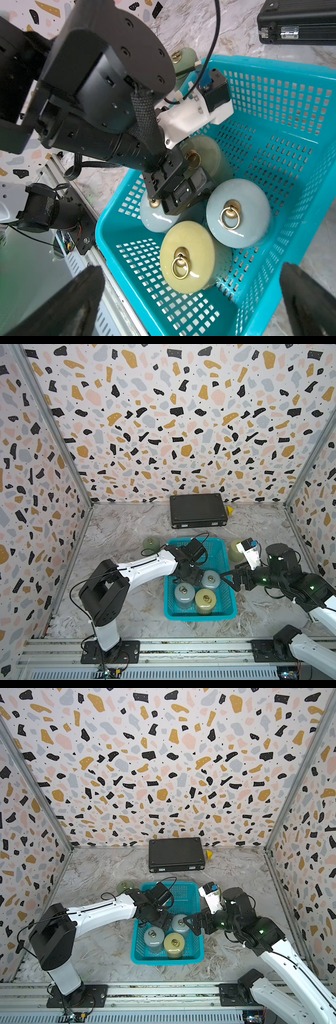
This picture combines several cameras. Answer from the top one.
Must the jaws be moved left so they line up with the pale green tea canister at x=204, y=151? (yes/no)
No.
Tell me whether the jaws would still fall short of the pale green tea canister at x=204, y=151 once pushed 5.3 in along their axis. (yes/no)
Yes.
